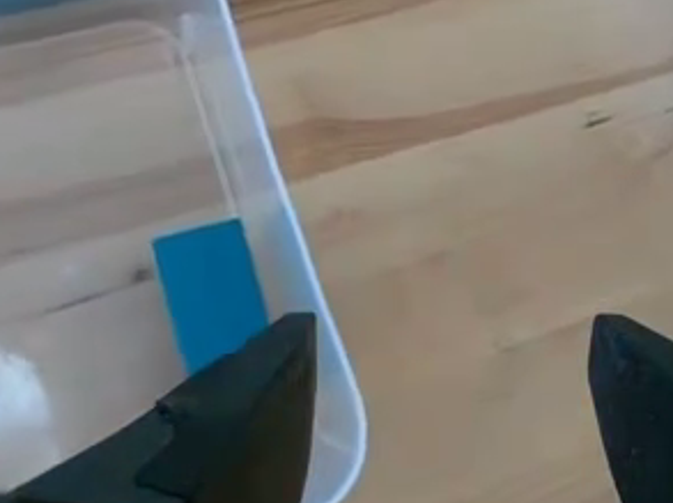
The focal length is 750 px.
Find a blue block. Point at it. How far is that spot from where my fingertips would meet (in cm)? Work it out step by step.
Where the fingertips would meet: pixel (466, 353), depth ≈ 11.0 cm
Blue block: pixel (205, 265), depth ≈ 24.5 cm
Ahead = object depth − fingertip depth = 24.5 − 11.0 = 13.5 cm
Right of the fingertips ≈ -7.3 cm
Down from the fingertips ≈ -0.5 cm
Distance = √(ahead² + right² + down²) = √(13.5² + (-7.3)² + (-0.5)²) = 15.4 cm
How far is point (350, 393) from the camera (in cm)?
20.2
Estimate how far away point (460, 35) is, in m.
0.319
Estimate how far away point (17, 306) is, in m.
0.258
